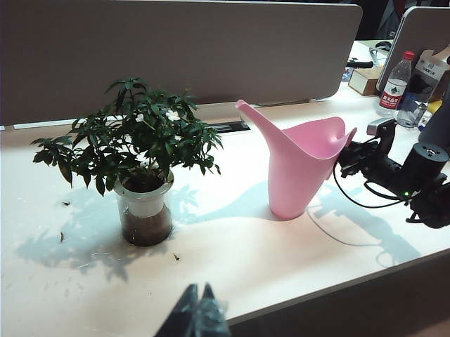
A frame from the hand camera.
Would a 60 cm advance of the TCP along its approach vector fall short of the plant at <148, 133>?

No

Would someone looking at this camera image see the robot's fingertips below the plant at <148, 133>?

Yes.

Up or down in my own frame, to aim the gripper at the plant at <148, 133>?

For pointing at the plant at <148, 133>, the required vertical shift in the gripper's own frame is down.

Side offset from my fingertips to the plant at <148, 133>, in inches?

With respect to the gripper tips, the lateral displacement of the plant at <148, 133> is 4.6 in left.

